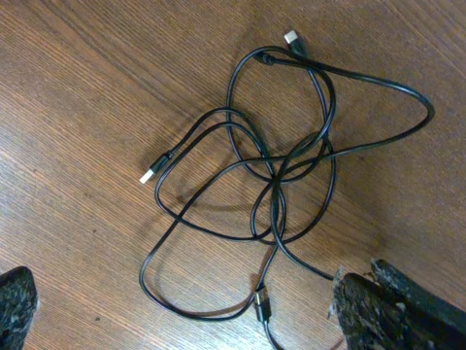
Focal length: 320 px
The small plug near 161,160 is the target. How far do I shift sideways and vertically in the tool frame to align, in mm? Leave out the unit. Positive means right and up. (-25, -28)
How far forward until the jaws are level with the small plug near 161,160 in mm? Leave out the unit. 161
